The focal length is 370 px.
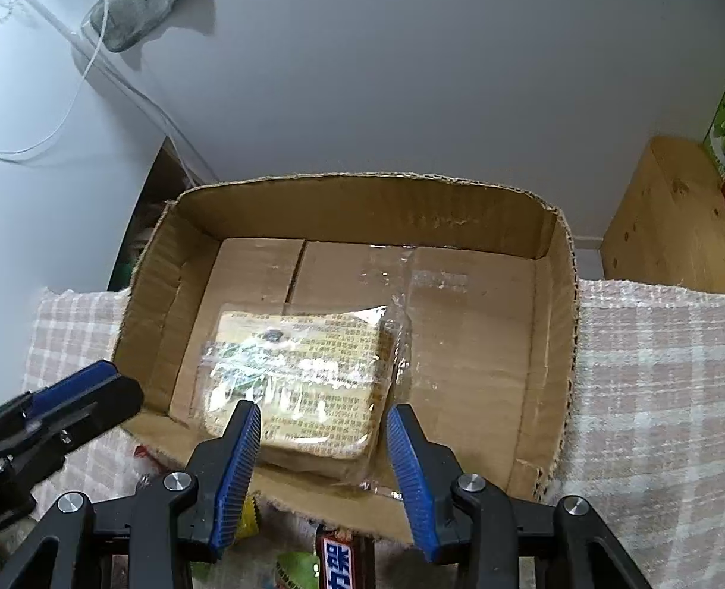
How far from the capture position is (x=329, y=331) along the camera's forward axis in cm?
19.5

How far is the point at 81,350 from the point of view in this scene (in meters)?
0.301

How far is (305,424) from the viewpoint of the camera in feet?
0.568

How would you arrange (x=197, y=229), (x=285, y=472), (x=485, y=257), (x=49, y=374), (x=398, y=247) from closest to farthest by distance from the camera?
1. (x=285, y=472)
2. (x=485, y=257)
3. (x=398, y=247)
4. (x=197, y=229)
5. (x=49, y=374)

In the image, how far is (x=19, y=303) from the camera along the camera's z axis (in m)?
0.344

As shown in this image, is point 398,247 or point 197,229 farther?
point 197,229

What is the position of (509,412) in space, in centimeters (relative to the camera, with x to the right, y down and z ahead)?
(8.3, 6.4, 18.6)

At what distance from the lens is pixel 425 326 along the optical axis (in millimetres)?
215

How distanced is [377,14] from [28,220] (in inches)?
22.83

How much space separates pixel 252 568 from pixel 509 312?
0.233 meters

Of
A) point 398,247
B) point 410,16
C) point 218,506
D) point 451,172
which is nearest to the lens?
point 218,506

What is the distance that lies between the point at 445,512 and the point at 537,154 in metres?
0.727

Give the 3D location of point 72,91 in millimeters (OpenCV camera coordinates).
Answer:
(-465, -357, 395)

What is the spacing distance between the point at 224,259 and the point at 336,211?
0.357 ft

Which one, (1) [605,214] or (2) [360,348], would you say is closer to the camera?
(2) [360,348]

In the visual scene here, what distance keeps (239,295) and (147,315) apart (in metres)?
0.071

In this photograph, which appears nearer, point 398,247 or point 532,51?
point 398,247

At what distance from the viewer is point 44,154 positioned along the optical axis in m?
0.369

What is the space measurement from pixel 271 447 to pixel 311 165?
0.669 metres

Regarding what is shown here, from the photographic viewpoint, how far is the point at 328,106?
585mm

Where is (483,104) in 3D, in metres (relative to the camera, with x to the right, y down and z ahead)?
(0.213, -0.323, 0.543)

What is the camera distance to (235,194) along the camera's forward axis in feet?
0.759

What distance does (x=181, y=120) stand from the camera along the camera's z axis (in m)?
0.605
